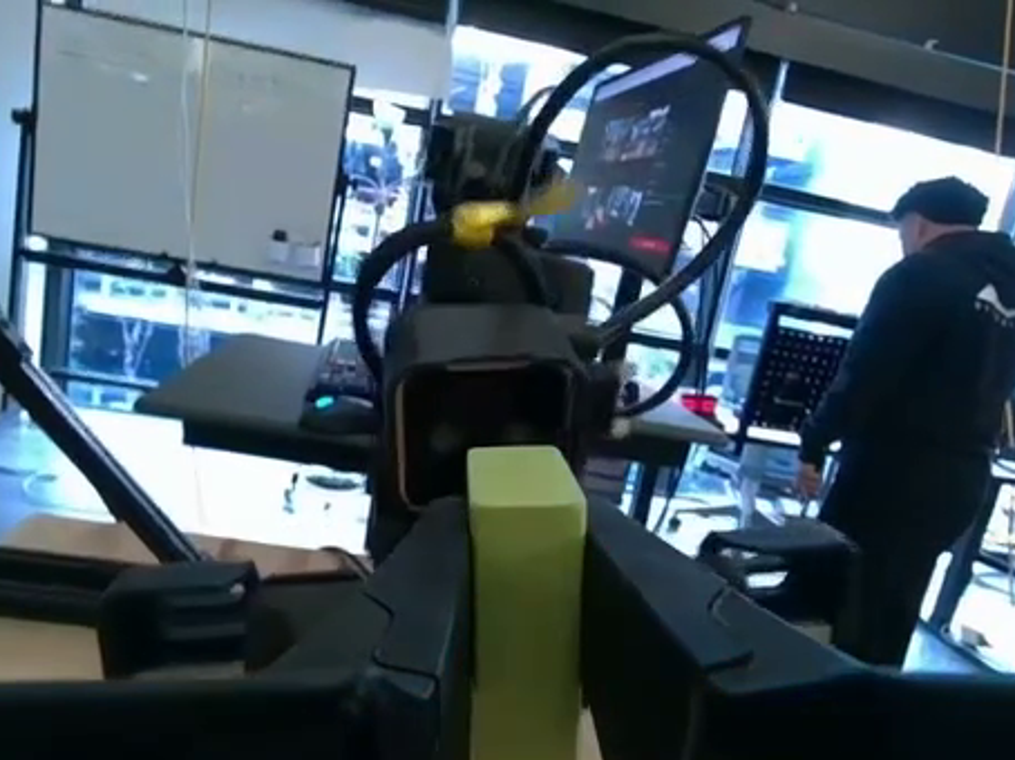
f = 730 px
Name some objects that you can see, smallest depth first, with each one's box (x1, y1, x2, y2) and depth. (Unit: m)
1. black desk: [136, 335, 729, 516]; 1.031 m
2. whiteboard: [29, 7, 353, 279]; 2.865 m

